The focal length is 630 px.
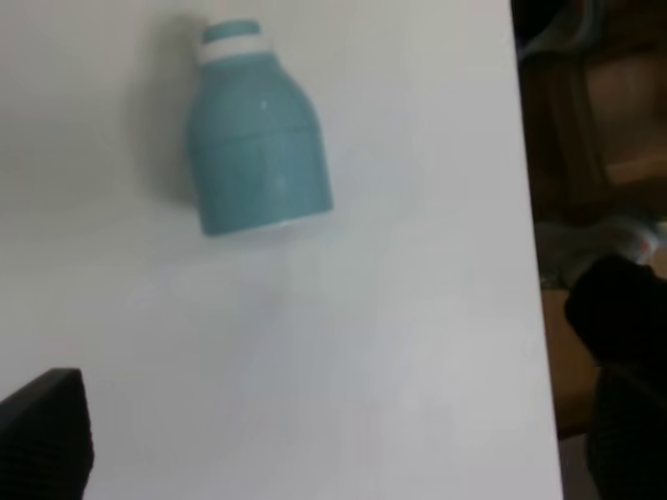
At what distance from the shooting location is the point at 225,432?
0.347 m

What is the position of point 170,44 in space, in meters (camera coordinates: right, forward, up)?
(-0.083, 0.329, 0.109)

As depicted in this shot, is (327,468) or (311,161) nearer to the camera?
(311,161)

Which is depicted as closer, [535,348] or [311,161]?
[311,161]

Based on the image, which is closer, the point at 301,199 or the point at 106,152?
the point at 301,199

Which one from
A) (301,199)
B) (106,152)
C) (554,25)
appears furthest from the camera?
(554,25)

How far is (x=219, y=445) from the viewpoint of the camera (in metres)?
0.347

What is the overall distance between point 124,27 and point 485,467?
0.316m

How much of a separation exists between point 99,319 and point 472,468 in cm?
22.8

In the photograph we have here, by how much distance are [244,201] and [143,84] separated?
0.383 feet

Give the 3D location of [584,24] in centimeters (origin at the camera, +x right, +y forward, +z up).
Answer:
(37.9, 95.1, 34.4)

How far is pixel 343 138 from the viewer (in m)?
0.347

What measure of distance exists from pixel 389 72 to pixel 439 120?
0.039 metres

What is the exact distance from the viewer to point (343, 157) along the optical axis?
348 mm

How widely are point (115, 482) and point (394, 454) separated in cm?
15.4

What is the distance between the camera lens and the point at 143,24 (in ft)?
1.070

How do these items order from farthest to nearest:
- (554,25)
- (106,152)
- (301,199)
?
1. (554,25)
2. (106,152)
3. (301,199)

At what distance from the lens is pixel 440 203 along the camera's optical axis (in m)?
0.359

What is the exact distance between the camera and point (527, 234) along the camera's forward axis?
36.9 centimetres

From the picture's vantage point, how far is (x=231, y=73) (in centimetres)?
25.5

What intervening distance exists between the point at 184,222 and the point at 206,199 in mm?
71

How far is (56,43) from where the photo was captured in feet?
1.049

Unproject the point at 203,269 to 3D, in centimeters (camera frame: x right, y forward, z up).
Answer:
(-6.9, 33.9, -0.8)
